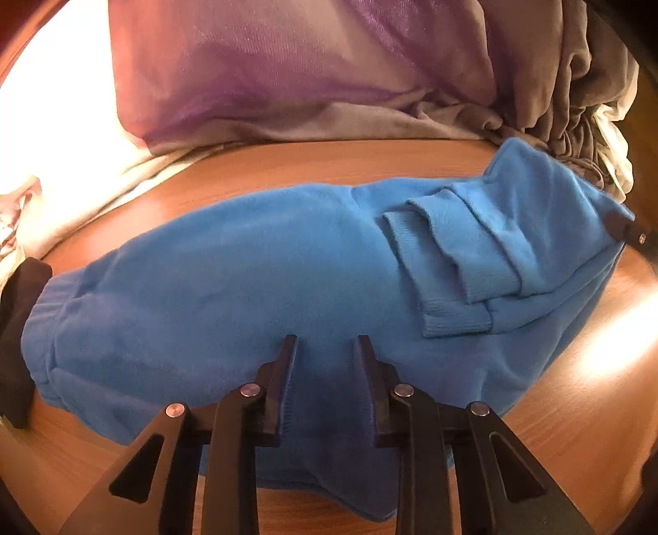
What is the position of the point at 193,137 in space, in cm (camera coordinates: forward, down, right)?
(24.9, -17.7, -16.9)

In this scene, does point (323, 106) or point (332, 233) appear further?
point (323, 106)

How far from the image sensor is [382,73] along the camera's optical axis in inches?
9.28

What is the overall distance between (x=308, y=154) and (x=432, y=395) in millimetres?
257

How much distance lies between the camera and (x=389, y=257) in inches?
5.36

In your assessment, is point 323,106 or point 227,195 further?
point 323,106

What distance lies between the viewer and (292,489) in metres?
0.087

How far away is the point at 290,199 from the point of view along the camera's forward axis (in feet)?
0.509

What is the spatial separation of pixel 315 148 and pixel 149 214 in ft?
0.673

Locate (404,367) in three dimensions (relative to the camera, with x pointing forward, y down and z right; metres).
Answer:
(0.108, 0.042, 0.037)

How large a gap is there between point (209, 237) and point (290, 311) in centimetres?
7.3

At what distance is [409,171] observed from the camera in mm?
230

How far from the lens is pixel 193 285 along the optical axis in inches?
5.08

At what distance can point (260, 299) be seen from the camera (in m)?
0.123

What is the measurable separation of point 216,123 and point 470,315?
0.333m

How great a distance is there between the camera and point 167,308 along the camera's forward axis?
0.404ft

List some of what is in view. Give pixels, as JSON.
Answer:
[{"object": "wooden table", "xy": [576, 412]}]
